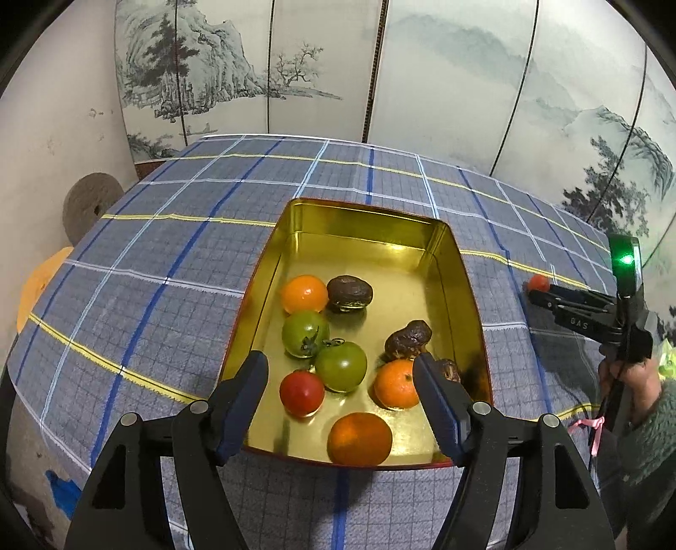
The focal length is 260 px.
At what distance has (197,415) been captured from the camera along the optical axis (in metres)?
0.07

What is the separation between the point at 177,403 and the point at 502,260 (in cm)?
40.6

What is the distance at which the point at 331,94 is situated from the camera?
750mm

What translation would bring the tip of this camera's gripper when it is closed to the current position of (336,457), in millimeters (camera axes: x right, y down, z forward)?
(-1, 72, 6)

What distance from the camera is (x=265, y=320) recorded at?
0.22 meters

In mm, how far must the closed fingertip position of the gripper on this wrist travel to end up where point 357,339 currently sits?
88

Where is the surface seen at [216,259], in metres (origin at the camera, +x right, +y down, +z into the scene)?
(-0.133, -0.028, 0.261)

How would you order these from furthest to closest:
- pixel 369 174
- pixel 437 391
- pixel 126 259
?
pixel 369 174 > pixel 126 259 > pixel 437 391

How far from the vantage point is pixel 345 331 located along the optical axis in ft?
0.72

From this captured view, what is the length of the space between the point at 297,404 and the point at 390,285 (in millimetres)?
152

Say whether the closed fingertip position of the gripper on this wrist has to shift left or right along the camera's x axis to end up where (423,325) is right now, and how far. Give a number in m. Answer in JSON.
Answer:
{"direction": "right", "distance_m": 0.064}

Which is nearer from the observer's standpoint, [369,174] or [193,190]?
[193,190]

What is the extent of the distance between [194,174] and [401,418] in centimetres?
48.9

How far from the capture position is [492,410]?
0.225 feet

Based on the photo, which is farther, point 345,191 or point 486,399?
point 345,191

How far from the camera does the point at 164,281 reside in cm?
23.5

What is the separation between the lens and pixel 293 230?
283 millimetres

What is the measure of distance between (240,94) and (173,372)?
3.920 ft

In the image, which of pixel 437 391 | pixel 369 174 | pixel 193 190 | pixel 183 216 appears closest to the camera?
pixel 437 391

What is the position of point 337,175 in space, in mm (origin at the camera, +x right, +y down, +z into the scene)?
(-2, -184, 408)

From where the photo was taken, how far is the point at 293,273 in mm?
256

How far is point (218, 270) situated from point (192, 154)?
0.39 metres

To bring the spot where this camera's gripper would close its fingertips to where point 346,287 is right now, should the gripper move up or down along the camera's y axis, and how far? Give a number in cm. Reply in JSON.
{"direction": "up", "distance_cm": 3.3}

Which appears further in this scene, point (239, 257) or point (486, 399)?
point (239, 257)

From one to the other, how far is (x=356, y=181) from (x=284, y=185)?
116 mm

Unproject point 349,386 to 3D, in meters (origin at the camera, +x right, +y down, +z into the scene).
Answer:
(0.008, 0.070, 0.172)

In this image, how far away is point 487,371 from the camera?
154 millimetres
